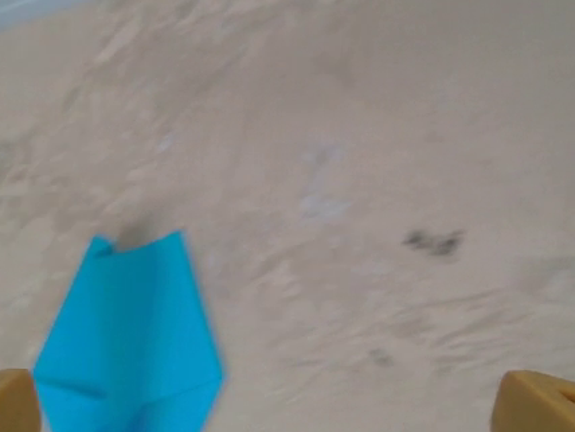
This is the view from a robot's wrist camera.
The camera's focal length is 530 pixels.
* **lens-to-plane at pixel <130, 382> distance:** 0.33 m
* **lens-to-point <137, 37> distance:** 0.41 m
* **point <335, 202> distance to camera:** 0.34 m
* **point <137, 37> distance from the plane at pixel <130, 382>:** 0.26 m
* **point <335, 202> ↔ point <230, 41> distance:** 0.15 m
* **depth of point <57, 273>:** 0.37 m
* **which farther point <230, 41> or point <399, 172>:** point <230, 41>
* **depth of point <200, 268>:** 0.34 m
